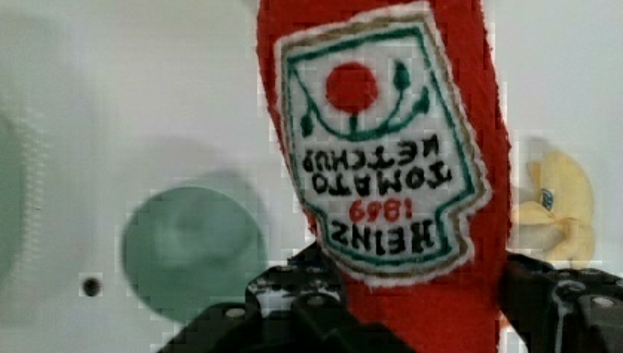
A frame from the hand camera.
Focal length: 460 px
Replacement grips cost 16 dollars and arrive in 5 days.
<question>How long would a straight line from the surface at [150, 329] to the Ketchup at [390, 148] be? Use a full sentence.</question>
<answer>The actual distance between the surface at [150, 329] and the Ketchup at [390, 148] is close to 37.4 cm.</answer>
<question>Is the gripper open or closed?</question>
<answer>The gripper is open, with its fingers apart on either side of the red item.</answer>
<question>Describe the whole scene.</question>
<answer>A red fabric item with an upside-down Heinz tomato ketchup label sits between the black fingers of a gripper. On the white surface there is a round, pale green cup-like object, with part of another green item at the left edge. A soft-looking yellow object with a small blue mark is on the right.</answer>
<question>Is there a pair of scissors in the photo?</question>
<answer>No, there are no scissors in view.</answer>
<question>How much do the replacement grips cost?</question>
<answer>16 dollars</answer>
